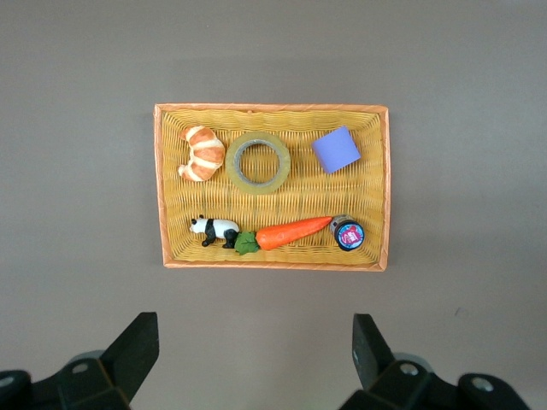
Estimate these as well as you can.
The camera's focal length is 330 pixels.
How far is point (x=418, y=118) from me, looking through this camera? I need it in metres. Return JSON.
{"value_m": 0.611}
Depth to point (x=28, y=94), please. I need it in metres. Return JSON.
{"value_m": 0.619}
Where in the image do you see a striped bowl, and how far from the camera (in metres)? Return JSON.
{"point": null, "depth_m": null}
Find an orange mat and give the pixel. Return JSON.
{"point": null}
